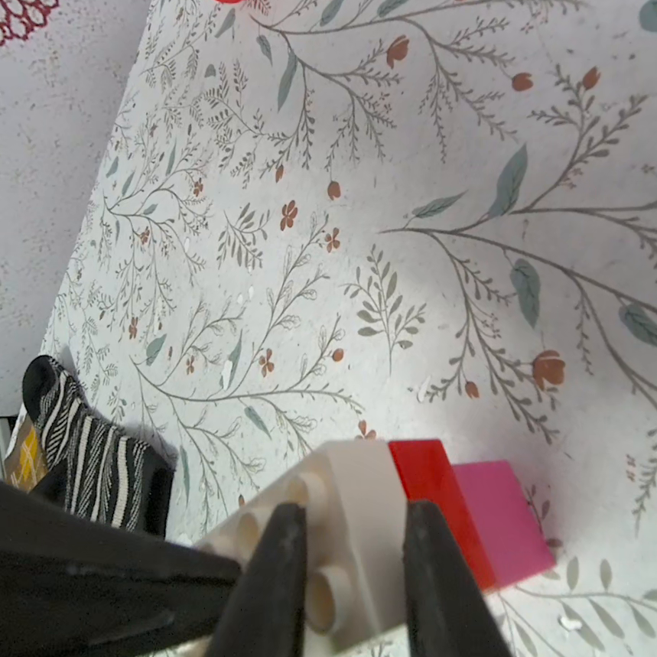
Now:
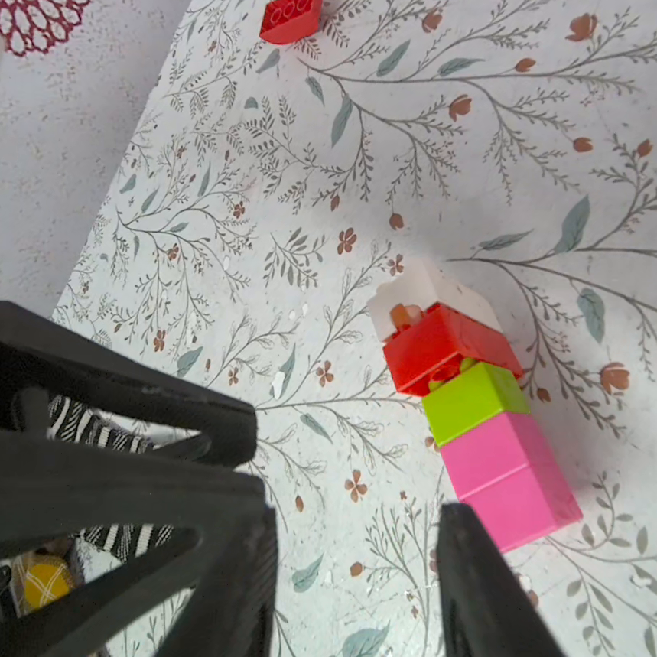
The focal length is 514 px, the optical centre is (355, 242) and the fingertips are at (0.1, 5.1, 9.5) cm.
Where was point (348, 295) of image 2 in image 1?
[288, 276]
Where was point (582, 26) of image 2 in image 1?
out of view
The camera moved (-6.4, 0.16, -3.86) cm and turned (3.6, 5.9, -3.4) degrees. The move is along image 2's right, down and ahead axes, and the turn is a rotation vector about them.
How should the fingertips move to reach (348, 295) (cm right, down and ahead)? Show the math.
Same point in image 1: (288, 276)
Lens distortion: small
With the camera's turn undone = (288, 276) rotated by (-3.6, -5.9, 3.4) degrees = (230, 304)
Disparity in x = 230 − 348 = -118 px
Pixels from centre = 230 − 355 = -125 px
Depth = (focal length × move right − pixels from centre × move ahead) ÷ disparity = (514 × (-6.4) − (-125) × (-3.86)) ÷ (-118) = (-3289.6 − 482.5) ÷ (-118) = -3772.1 ÷ (-118) = 32.0 cm
Right of the camera ≈ -0.4 cm
Down from the camera ≈ 3.1 cm
Offset = (right, down, depth) − fingertips = (-0.4, 3.1, 32.0) − (0.1, 5.1, 9.5) = (-0.5, -2.0, 22.5) cm
Would closing now pinch that exact spot? no
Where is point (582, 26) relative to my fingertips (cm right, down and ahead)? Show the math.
Same point in image 1: out of view, so can't triangulate
Depth ≈ 27.4 cm
Right of the camera ≈ 12.1 cm
Down from the camera ≈ -10.7 cm
Offset = (right, down, depth) − fingertips = (12.1, -10.7, 27.4) − (0.1, 5.1, 9.5) = (12.0, -15.8, 17.9) cm
Would closing now pinch that exact spot? no
